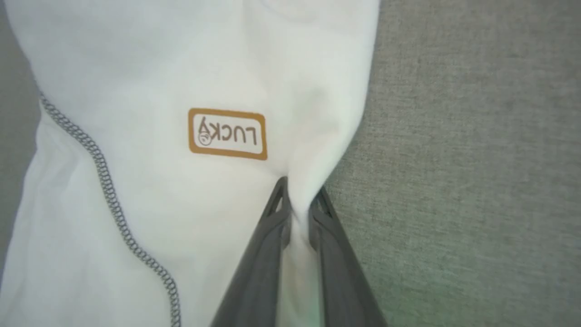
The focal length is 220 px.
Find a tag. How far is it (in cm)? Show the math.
Pixel: (227, 133)
Edge pixels: (225, 155), (230, 110)
Apparent size = sqrt((230 - 225)^2 + (155 - 110)^2) = 45 px
Physical size ≈ 2.2 cm
Distance from the camera = focal length * physical size / apparent size = 220 * 2.2 / 45 = 10.8 cm
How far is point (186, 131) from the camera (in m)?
0.114
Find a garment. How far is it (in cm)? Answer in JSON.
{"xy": [181, 91], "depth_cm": 11.7}
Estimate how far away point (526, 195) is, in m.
0.080
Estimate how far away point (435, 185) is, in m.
0.090
